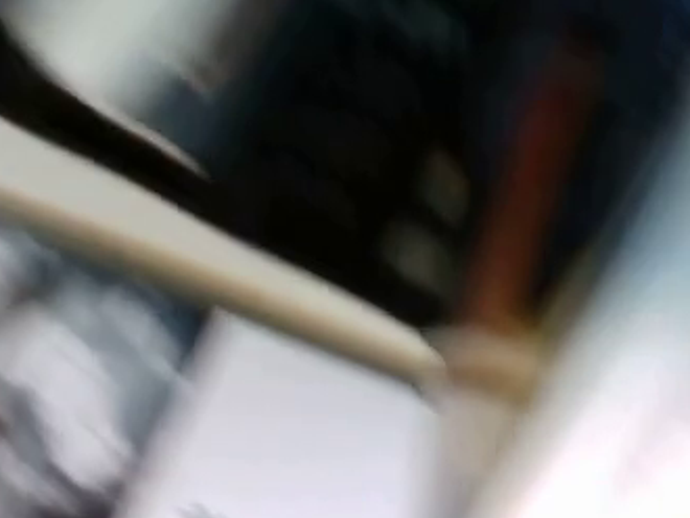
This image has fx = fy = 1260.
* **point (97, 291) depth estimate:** 40.9 cm
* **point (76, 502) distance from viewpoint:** 39.6 cm
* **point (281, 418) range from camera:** 38.6 cm
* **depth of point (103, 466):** 39.6 cm
